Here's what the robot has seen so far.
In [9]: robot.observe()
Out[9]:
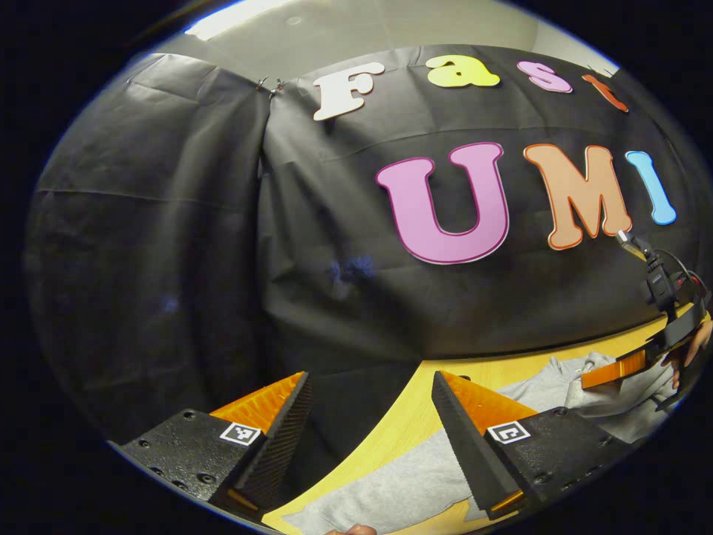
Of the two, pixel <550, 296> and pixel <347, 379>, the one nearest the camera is pixel <550, 296>.
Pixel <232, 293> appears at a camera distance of 55.6 centimetres.
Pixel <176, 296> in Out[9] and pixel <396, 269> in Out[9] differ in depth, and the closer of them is pixel <176, 296> in Out[9].
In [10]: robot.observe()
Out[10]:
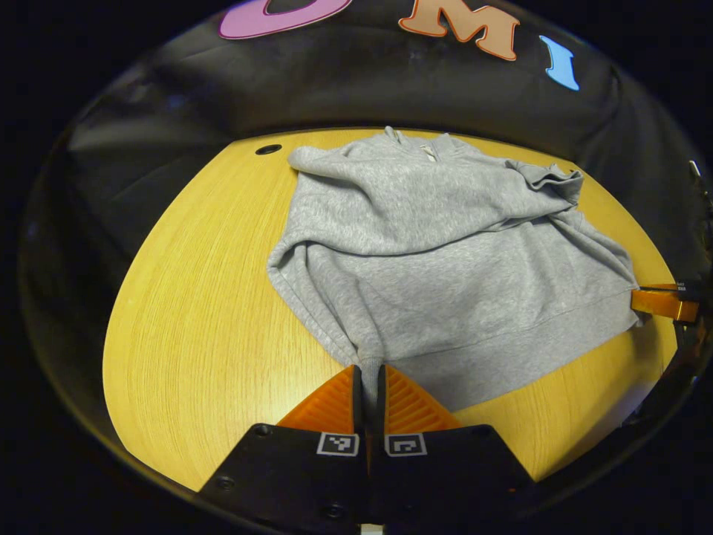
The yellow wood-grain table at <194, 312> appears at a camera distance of 17.9 centimetres.
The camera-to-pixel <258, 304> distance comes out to 18.6 centimetres.
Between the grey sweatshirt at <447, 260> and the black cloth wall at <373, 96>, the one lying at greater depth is the black cloth wall.
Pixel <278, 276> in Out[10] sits 19.0 centimetres from the camera.
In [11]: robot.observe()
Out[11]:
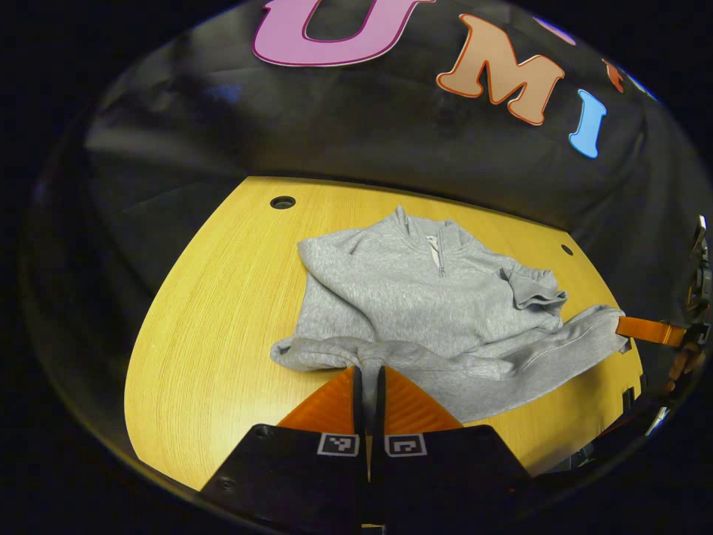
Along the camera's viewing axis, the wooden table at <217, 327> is 25.6 centimetres out.
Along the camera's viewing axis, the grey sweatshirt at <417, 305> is 26.3 centimetres out.
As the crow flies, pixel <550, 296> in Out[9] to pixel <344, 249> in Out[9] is 57.7 centimetres.
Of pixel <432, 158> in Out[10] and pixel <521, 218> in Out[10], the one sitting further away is pixel <432, 158> in Out[10].
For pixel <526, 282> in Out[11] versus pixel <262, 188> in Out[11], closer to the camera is pixel <526, 282> in Out[11].
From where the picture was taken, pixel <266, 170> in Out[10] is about 33.6 centimetres away.
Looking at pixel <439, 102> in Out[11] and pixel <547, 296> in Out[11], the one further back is pixel <439, 102> in Out[11].
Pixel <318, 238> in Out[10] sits 20.3 centimetres from the camera.
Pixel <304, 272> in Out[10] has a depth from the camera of 18.7 centimetres.
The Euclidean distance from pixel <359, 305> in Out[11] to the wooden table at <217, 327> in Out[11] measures 18.4 centimetres.
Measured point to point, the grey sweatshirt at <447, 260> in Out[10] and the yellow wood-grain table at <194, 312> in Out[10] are 23.8 centimetres apart.
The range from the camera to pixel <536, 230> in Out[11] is 57.1 centimetres.
